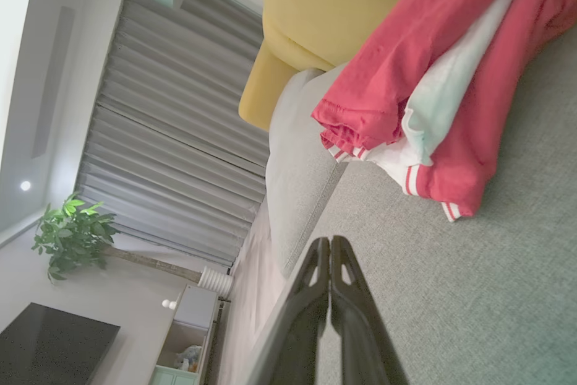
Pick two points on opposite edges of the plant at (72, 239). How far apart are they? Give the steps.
Physical size: about 80.5 cm
Opposite edges: (57, 280), (87, 203)
Size in the image = sqrt((87 - 57)^2 + (280 - 203)^2) = 83 px
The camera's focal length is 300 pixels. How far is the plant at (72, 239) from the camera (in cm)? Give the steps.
Distance = focal length * physical size / size in the image = 300 * 80.5 / 83 = 291.0 cm
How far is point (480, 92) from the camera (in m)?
0.16
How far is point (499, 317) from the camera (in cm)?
13.9
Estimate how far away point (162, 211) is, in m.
3.76
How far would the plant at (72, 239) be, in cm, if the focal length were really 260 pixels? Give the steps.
Distance = focal length * physical size / size in the image = 260 * 80.5 / 83 = 252.2 cm
